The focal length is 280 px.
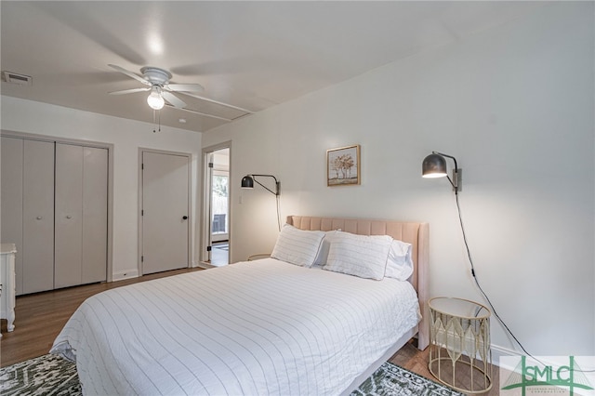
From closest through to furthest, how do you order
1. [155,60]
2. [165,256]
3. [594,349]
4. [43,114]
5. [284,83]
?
[594,349]
[155,60]
[284,83]
[43,114]
[165,256]

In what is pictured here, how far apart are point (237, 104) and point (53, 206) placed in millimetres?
2925

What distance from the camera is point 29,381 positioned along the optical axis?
1.95 metres

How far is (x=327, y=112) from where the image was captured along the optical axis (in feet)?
10.6

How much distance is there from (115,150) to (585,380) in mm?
5614

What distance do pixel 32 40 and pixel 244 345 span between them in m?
2.90

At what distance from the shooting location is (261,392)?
112 centimetres

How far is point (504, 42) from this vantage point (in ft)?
6.89

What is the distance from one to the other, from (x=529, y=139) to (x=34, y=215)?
5483 mm

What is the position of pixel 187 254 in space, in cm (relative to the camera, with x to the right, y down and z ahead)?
(-200, 102, 514)

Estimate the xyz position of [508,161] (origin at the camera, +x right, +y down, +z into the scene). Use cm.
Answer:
(154, -27, 207)

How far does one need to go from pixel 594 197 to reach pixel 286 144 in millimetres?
2863

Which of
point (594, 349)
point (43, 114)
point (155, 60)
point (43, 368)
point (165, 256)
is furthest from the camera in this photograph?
point (165, 256)

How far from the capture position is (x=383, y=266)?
2.29m

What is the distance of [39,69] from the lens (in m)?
2.79

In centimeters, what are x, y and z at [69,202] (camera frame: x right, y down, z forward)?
(-326, 6, 404)

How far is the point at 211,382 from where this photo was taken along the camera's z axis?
40.8 inches

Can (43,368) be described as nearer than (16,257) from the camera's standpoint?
Yes

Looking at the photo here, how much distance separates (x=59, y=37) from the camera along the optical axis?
2242mm

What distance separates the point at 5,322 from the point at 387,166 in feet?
13.8

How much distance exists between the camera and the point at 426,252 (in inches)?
93.7

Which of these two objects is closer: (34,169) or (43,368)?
(43,368)

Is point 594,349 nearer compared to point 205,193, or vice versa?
point 594,349
